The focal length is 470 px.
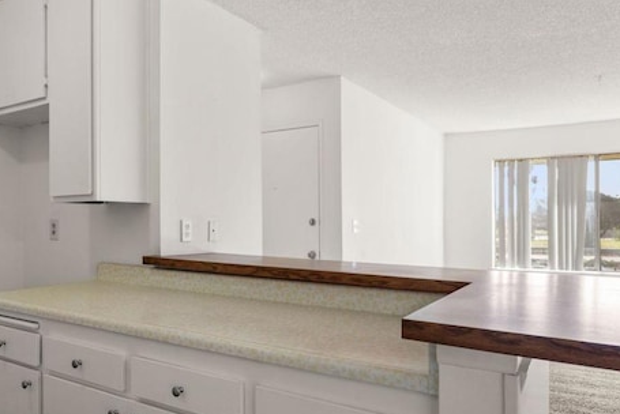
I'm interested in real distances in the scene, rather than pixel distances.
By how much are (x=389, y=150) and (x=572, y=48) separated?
1.78 metres

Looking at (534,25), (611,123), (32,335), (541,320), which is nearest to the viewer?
(541,320)

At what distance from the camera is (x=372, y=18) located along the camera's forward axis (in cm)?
271

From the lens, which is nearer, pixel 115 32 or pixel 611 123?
pixel 115 32

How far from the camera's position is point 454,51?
3.26 meters

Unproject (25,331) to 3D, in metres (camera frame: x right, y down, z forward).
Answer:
(-1.09, 0.48, 1.74)

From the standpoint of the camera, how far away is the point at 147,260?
2.22m

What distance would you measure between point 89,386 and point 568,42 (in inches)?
130

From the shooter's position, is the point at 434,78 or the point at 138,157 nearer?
the point at 138,157

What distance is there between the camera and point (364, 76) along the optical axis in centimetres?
379

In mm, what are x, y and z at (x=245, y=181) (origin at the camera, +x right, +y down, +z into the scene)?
(-379, -146, 2758)

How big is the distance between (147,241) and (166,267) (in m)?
0.20

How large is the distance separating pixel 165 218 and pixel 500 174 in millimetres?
5241

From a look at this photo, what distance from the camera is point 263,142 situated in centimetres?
404

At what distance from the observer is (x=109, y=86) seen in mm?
2088

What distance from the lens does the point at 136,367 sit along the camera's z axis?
143 cm

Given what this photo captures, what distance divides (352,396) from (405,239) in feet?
13.3

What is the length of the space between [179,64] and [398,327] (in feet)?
5.48

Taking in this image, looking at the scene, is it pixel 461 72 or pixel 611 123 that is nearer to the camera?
pixel 461 72

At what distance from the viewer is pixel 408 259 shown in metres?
5.10

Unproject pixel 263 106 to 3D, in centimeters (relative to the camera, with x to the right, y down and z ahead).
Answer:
(-41, -87, 414)

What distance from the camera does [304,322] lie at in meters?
1.51

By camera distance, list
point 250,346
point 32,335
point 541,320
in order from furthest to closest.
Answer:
point 32,335 > point 250,346 > point 541,320
